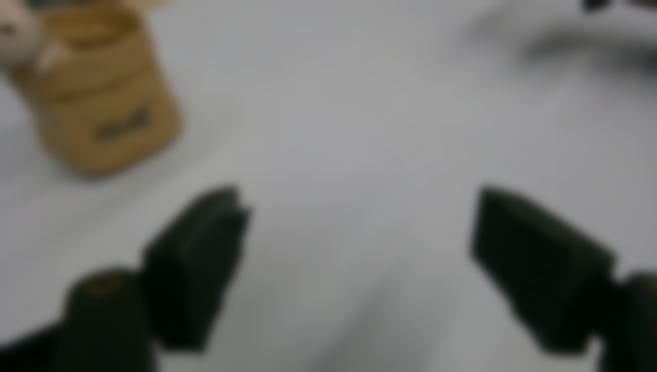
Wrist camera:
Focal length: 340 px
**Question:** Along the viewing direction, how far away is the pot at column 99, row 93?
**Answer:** It's about 18.2 cm away.

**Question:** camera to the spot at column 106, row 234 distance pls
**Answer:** 19.2 cm or so.

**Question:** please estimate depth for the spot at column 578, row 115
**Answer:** It's roughly 27.9 cm from the lens.

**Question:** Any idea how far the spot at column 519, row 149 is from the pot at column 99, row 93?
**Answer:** I get 27.8 cm.

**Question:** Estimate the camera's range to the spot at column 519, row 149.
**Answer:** The depth is 25.1 cm.

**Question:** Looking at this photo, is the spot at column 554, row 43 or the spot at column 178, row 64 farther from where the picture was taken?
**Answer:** The spot at column 554, row 43 is the more distant one.

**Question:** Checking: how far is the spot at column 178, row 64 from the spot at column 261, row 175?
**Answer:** Just about 16.4 cm.

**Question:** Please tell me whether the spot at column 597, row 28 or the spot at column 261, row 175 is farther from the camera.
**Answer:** The more distant is the spot at column 597, row 28.

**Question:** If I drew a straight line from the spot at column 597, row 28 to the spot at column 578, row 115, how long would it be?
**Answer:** The distance is about 18.3 cm.

